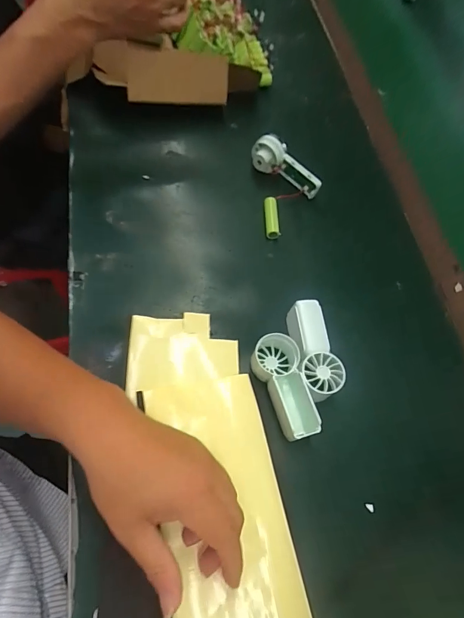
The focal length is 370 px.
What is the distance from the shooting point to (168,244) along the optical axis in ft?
1.357

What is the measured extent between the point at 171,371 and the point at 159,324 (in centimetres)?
4.9

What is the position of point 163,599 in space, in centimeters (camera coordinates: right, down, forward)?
(-4.4, 18.6, 22.7)

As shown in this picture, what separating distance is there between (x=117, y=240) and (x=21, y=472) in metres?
0.280

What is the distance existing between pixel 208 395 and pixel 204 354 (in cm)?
3.9

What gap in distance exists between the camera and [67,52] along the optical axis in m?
0.398

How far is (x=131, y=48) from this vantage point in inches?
18.60

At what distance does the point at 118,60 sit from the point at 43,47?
0.116 metres

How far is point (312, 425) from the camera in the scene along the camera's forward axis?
31.0 centimetres

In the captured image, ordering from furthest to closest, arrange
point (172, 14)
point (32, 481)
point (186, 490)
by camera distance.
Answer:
point (172, 14) > point (32, 481) > point (186, 490)

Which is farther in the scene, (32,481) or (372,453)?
(372,453)

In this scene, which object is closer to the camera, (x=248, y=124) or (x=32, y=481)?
(x=32, y=481)

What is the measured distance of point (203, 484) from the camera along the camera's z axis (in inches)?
9.52

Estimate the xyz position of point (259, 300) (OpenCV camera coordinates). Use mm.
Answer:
(29, -8, 400)

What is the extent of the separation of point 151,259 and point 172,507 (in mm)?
255

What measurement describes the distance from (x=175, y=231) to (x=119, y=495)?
11.14 inches

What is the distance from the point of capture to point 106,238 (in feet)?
1.336

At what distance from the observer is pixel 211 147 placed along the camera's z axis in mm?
493

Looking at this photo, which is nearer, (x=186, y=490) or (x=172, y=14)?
(x=186, y=490)

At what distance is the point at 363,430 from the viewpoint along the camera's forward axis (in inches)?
18.50

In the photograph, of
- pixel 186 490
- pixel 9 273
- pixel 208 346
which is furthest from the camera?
pixel 9 273

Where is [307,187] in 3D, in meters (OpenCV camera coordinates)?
(0.091, -0.145, 0.462)

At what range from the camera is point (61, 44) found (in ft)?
1.282
